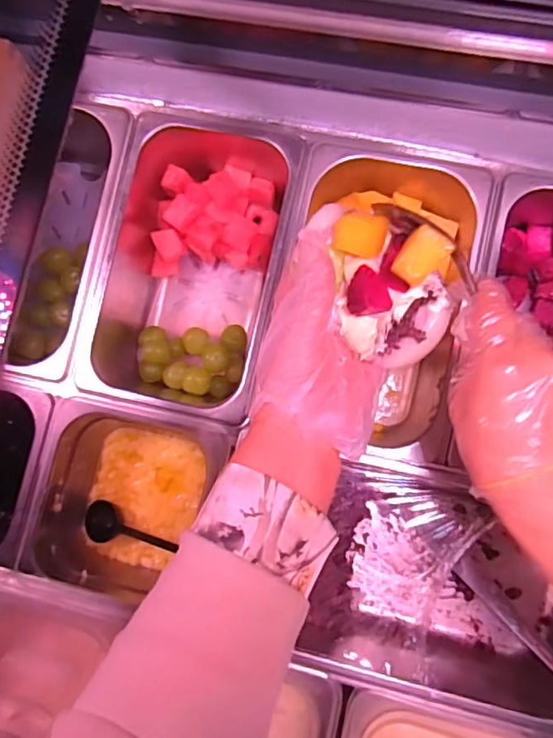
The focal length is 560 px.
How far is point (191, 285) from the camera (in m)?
0.50
